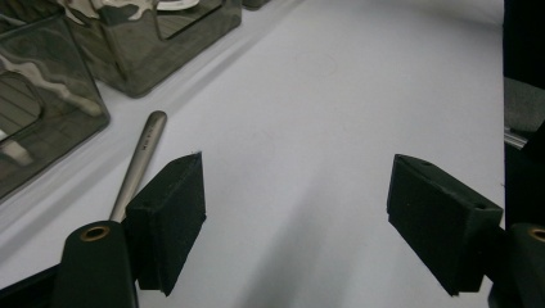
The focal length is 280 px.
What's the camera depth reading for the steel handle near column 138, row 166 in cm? 17.4 centimetres
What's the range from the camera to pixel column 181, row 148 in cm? 18.9 centimetres
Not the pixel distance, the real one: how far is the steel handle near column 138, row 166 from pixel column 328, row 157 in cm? 12.5 centimetres
